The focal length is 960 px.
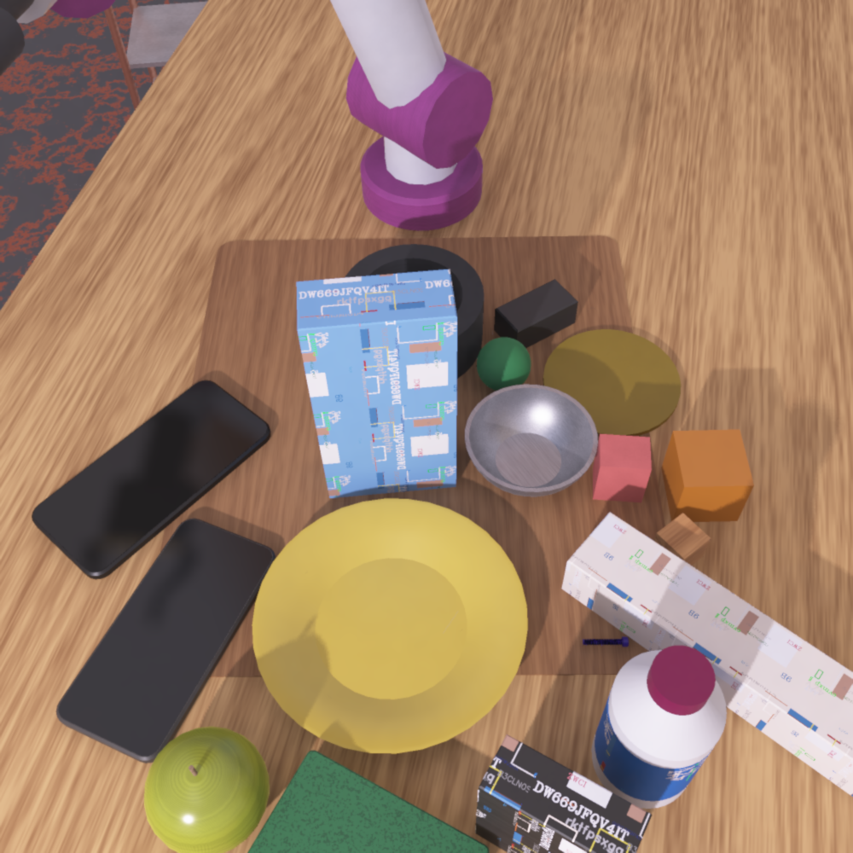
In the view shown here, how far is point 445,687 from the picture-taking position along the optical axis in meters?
0.571

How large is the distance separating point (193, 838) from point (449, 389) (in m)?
0.280

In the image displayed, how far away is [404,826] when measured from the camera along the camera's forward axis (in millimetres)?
505

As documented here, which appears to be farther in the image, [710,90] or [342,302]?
[710,90]

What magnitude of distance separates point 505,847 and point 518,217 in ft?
1.685

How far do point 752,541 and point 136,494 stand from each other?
1.364ft

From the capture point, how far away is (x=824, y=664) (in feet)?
1.777

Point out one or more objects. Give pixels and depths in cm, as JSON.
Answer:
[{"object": "cube", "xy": [683, 539], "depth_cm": 60.7}]

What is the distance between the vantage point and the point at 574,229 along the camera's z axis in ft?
2.675

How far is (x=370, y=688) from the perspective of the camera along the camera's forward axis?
1.884 feet

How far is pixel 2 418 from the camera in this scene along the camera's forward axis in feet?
2.324

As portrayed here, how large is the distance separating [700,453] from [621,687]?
0.198m

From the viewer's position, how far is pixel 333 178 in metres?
0.862

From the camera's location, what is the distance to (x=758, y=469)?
66.7 cm

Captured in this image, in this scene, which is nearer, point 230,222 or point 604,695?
point 604,695

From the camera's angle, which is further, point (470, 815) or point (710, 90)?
point (710, 90)

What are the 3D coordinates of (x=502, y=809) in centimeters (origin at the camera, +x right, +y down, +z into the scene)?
(3.7, 18.6, 46.5)

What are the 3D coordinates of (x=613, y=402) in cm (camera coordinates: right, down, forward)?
(13.7, -1.8, 69.9)
